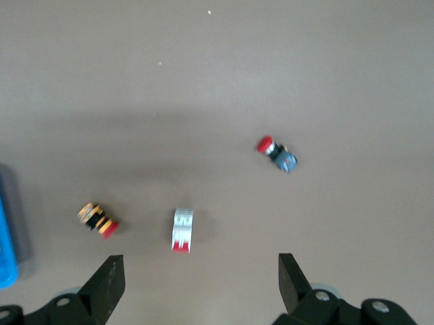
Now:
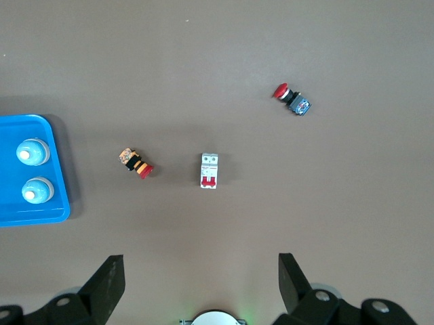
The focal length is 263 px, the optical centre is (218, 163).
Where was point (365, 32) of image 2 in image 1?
[356, 83]
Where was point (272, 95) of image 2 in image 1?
[256, 149]
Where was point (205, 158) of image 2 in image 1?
[177, 218]
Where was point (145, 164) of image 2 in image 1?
[109, 222]
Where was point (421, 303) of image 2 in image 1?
out of view
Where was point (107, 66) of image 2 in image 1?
[66, 110]
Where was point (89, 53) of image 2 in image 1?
[44, 95]
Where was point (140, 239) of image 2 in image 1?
hidden
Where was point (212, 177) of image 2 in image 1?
[185, 241]
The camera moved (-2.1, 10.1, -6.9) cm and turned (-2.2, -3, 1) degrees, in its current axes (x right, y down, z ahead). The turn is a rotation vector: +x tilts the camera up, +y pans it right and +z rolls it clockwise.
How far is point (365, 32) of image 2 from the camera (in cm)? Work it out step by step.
In image 1: (356, 83)
Lens distortion: small
Corrected for the turn = (356, 83) rotated by (2.2, 3, -1) degrees = (374, 67)
Parallax in y = 67 − 32 = 35 px
Pixels from centre = 67 − 163 = -96 px
Depth = (focal length × move down − pixels from centre × move ahead) ÷ parallax = (263 × 10.1 − (-96) × (-6.9)) ÷ 35 = (2656.3 − 662.4) ÷ 35 = 1993.9 ÷ 35 = 57.0 cm
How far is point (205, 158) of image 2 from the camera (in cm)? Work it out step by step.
In image 1: (177, 218)
Lens distortion: small
Corrected for the turn = (177, 218) rotated by (2.2, 3, -1) degrees = (192, 208)
Parallax in y = 208 − 158 = 50 px
Pixels from centre = 208 − 163 = 45 px
Depth = (focal length × move down − pixels from centre × move ahead) ÷ parallax = (263 × 10.1 − 45 × (-6.9)) ÷ 50 = (2656.3 − (-310.5)) ÷ 50 = 2966.8 ÷ 50 = 59.3 cm
